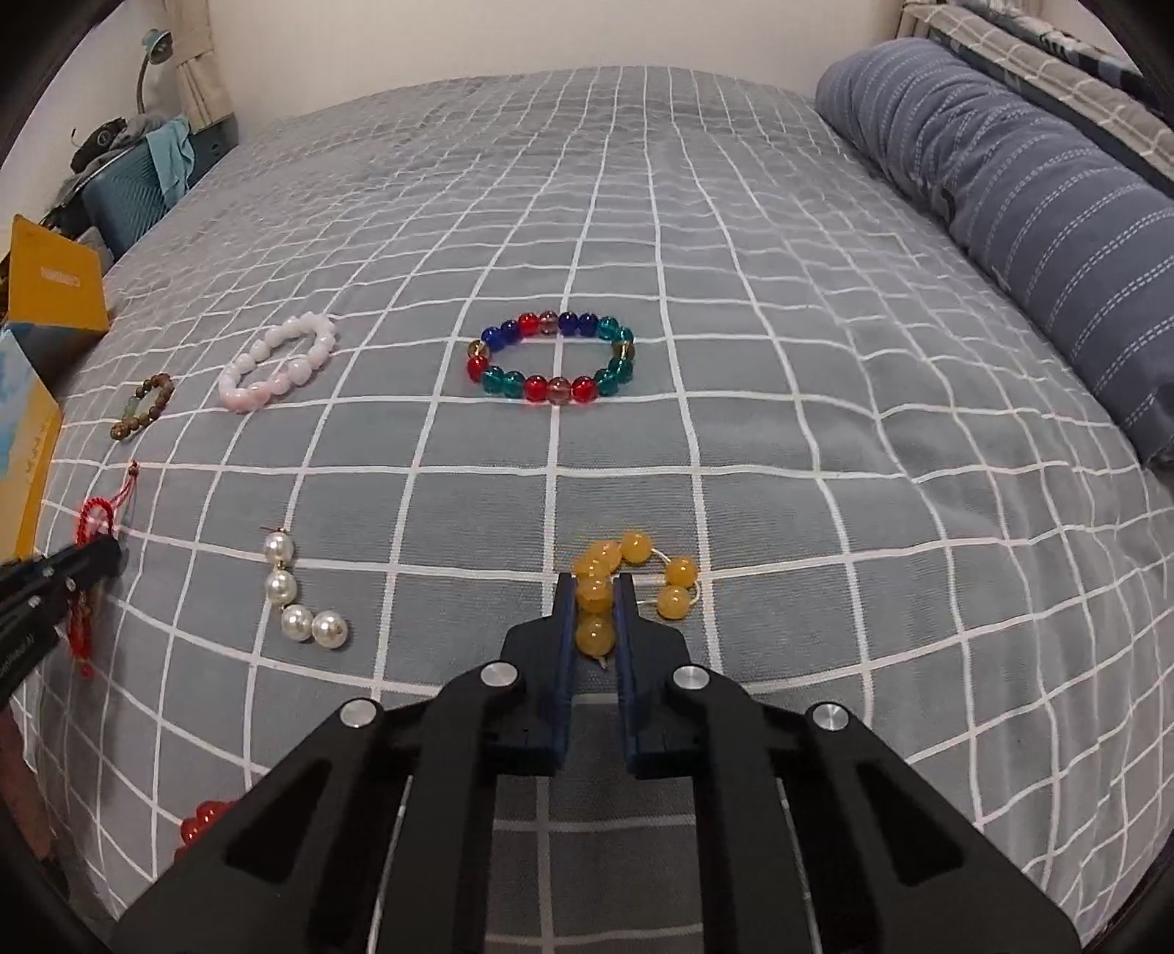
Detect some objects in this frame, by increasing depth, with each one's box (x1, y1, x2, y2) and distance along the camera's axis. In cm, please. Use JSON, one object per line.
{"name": "white pearl bead string", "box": [262, 528, 349, 649], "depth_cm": 11.2}
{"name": "white pearl bead string", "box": [218, 312, 337, 413], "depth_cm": 17.2}
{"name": "multicolored bead bracelet", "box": [467, 310, 635, 405], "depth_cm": 17.4}

